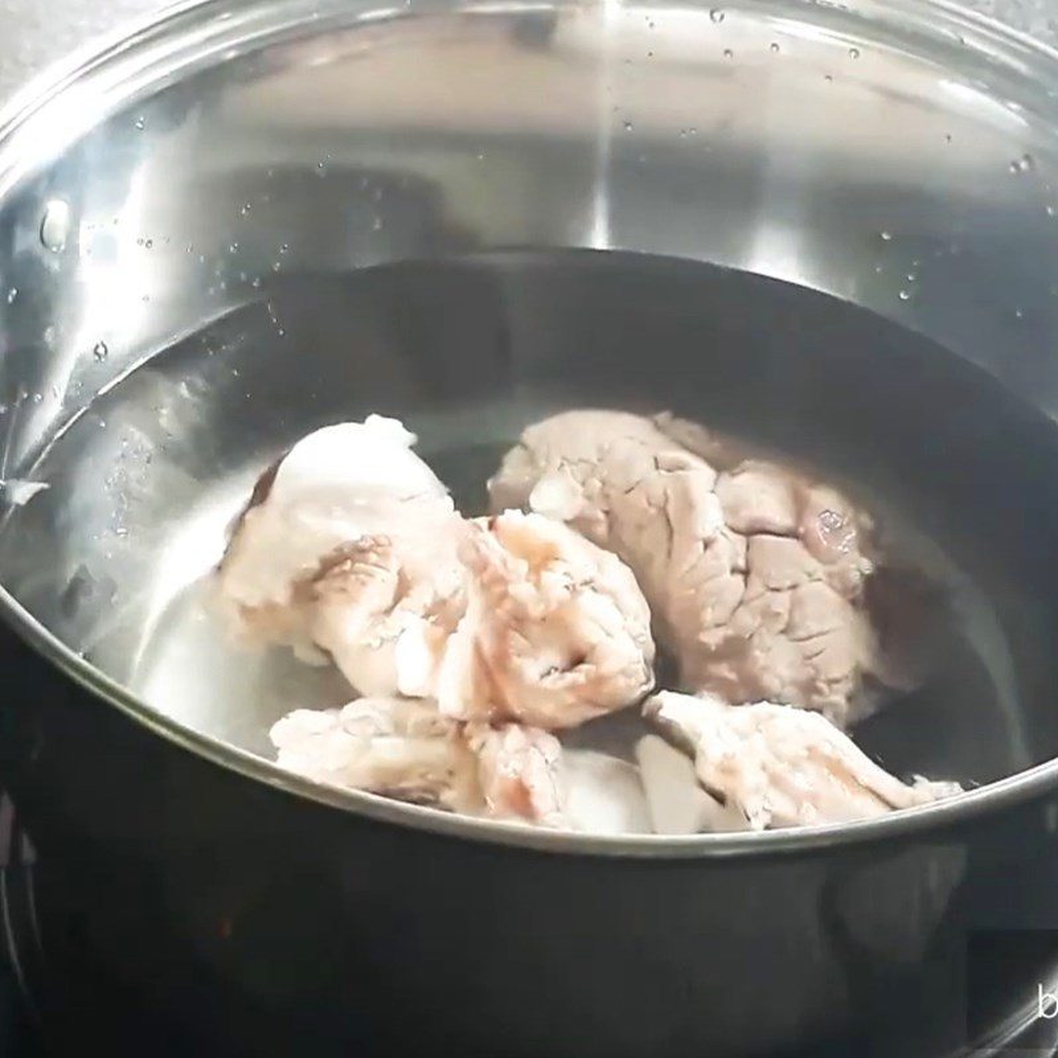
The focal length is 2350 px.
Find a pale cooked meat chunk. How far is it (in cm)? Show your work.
Pixel: (714, 553)
Endpoints: (537, 423), (881, 677)
Apparent size = √((881 - 537)² + (677 - 423)²) = 428 px
Physical size ≈ 10.9 cm
Distance = focal length × physical size / apparent size = 2350 × 10.9 / 428 = 59.8 cm
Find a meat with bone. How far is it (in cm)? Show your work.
Pixel: (433, 587)
Endpoints: (242, 516), (651, 675)
Apparent size = √((651 - 242)² + (675 - 516)²) = 439 px
Physical size ≈ 10.6 cm
Distance = focal length × physical size / apparent size = 2350 × 10.6 / 439 = 56.7 cm
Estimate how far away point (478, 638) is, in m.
0.545
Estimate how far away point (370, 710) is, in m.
0.540
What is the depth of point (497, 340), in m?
0.681
